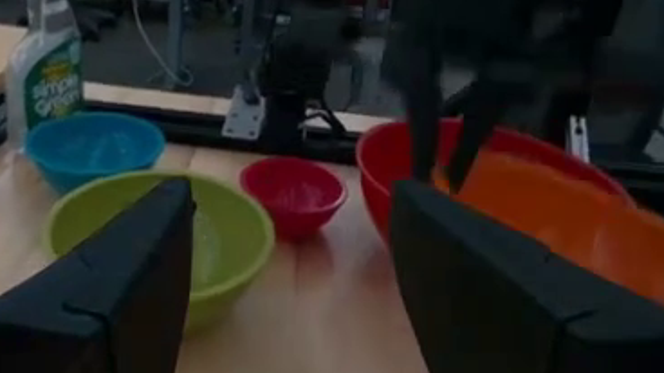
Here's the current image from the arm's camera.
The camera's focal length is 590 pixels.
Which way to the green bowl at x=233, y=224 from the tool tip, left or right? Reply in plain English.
Aligning the TCP with the green bowl at x=233, y=224 requires a shift to the left.
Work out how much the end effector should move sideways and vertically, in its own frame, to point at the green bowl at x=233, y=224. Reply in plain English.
Aligning the claw with the green bowl at x=233, y=224 in the tool frame takes 2.8 centimeters left and 23.1 centimeters down.
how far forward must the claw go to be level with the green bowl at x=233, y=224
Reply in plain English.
Projected onto the approach axis, the distance from the fingertips to the green bowl at x=233, y=224 comes to 37.2 centimeters.
